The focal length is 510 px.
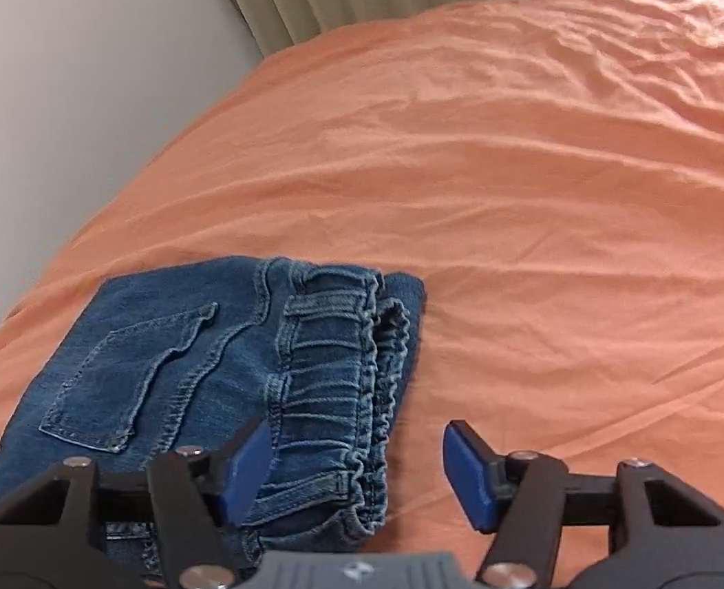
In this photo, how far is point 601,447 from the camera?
0.692ft

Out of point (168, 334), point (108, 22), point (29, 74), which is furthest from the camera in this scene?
point (108, 22)

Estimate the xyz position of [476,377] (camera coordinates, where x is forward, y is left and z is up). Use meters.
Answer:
(0.272, -0.062, -0.044)

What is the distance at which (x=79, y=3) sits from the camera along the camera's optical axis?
1.18m

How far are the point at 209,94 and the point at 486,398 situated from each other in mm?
1754

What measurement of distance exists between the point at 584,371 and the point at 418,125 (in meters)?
0.37

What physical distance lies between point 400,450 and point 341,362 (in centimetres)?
5.5

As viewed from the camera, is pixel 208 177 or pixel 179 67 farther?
pixel 179 67

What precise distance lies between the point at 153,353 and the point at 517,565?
0.32 metres

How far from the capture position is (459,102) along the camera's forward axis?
21.36 inches

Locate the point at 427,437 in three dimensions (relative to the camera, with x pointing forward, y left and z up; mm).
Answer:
(255, -34, -72)

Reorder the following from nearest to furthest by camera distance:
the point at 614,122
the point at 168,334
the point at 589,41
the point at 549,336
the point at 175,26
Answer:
the point at 549,336 < the point at 168,334 < the point at 614,122 < the point at 589,41 < the point at 175,26

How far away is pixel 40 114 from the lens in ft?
3.65

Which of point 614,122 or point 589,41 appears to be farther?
point 589,41

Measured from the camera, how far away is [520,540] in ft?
0.21

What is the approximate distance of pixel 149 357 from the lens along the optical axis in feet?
1.09

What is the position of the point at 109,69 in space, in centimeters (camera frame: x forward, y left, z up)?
(130.8, 75.7, 67.8)

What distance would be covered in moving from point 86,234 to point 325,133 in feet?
1.30

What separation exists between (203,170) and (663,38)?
654 millimetres

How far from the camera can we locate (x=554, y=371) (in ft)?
0.84

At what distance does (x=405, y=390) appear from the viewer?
0.925 feet

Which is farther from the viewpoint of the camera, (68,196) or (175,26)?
(175,26)

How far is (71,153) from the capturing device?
1.21 meters
